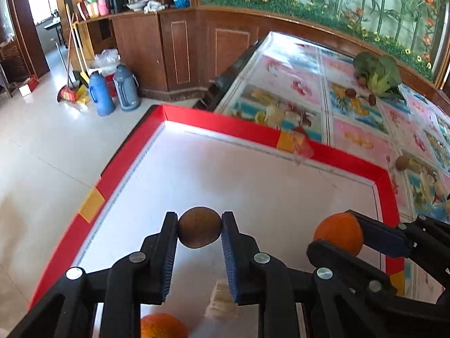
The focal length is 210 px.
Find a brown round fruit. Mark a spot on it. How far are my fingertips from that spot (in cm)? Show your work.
Where the fingertips would meet: pixel (197, 220), depth ≈ 13.1 cm
Brown round fruit: pixel (199, 226), depth ≈ 10.9 cm
Ahead = object depth − fingertip depth = 10.9 − 13.1 = -2.2 cm
Right of the fingertips ≈ 0.1 cm
Down from the fingertips ≈ -0.2 cm
Distance = √(ahead² + right² + down²) = √((-2.2)² + 0.1² + (-0.2)²) = 2.2 cm
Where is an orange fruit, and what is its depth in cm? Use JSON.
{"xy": [340, 229], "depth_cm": 10.4}
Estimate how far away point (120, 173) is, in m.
0.17
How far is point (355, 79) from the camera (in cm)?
36.0
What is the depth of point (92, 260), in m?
0.13
